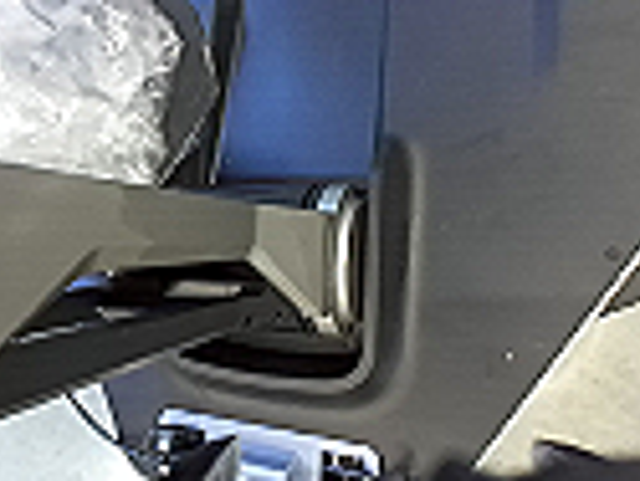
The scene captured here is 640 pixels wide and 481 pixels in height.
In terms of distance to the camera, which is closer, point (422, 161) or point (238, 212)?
point (238, 212)

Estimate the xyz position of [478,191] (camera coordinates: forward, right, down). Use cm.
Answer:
(36.4, 12.5, -3.8)

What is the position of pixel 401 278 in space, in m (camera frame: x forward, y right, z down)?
(0.372, 0.066, 0.031)

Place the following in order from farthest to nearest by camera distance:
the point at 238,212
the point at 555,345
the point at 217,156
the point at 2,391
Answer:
1. the point at 217,156
2. the point at 555,345
3. the point at 238,212
4. the point at 2,391

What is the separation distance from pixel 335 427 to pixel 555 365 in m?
0.18

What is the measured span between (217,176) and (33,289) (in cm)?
33.5

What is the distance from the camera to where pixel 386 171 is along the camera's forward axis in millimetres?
378

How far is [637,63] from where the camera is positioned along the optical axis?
33.5 cm

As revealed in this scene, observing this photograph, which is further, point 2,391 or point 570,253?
point 570,253

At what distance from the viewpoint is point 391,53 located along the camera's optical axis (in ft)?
1.27

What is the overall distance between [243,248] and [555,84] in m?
0.28

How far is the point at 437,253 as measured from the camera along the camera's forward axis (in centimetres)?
36.8

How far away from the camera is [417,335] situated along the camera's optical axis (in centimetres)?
36.4

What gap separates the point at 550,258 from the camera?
351 millimetres

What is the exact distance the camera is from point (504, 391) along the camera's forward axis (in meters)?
0.35

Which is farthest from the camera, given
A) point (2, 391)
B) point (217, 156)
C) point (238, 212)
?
point (217, 156)

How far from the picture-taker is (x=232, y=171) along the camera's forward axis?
1.476 feet

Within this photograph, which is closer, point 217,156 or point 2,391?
point 2,391

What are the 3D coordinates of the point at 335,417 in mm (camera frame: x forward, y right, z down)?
(395, 13, 152)

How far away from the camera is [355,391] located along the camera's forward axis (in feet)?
1.27

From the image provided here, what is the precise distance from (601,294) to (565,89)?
15.7cm

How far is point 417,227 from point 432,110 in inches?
3.80

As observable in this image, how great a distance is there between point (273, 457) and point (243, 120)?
0.32 metres
